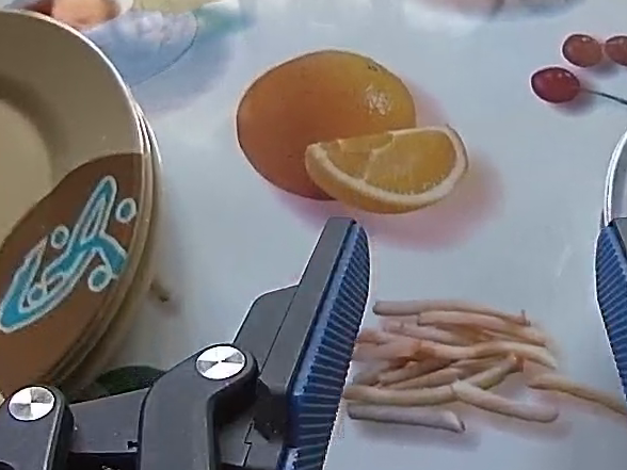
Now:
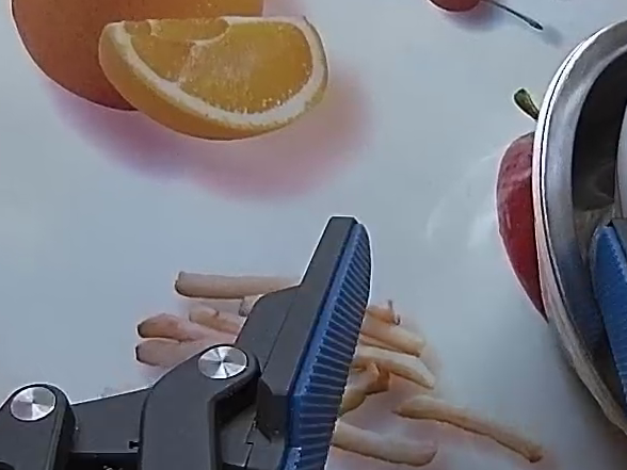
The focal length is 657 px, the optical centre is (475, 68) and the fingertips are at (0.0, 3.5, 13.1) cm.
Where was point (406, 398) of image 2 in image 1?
[536, 376]
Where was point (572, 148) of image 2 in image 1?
out of view
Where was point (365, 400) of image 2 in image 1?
[505, 378]
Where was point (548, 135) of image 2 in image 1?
[616, 185]
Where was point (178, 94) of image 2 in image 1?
[364, 186]
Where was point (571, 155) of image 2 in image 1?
out of view
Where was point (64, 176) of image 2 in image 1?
[291, 246]
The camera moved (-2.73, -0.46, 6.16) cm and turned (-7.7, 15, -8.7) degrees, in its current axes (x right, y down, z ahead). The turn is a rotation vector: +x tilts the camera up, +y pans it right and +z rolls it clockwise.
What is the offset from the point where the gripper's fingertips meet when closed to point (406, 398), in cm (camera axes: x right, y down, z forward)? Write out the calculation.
Same point in image 1: (536, 376)
Lens distortion: noticeable, but triangulation still works here
Corrected for the turn = (536, 376) rotated by (7.7, -15, 8.7) degrees = (325, 271)
Disparity in y = 271 - 398 = -127 px
Pixels from centre = 271 - 68 = 203 px
Depth = (focal length * move down - pixels from centre * move ahead) / disparity = (657 * (-0.46) - 203 * 6.16) / (-127) = (-302.22 - 1250.48) / (-127) = -1552.7 / (-127) = 12.2 cm
Right of the camera ≈ -1.4 cm
Down from the camera ≈ 6.8 cm
From the fingertips = (right, down, depth) - fingertips = (-1.4, 6.8, 12.2) - (0.0, 3.5, 13.1) = (-1.4, 3.3, -0.9) cm
Is that point where the fingertips would close? no
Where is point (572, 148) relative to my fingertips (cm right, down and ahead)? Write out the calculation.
Same point in image 1: out of view, so can't triangulate
Depth ≈ 13.2 cm
Right of the camera = (x - centre x) * depth / focal length = (572 - 475) * 13.2 / 657 = 1.9 cm
Down from the camera = (y - centre y) * depth / focal length = (148 - 68) * 13.2 / 657 = 1.6 cm
From the fingertips = (right, down, depth) - fingertips = (1.9, 1.6, 13.2) - (0.0, 3.5, 13.1) = (1.9, -1.9, 0.1) cm
Is that point where the fingertips would close? maybe
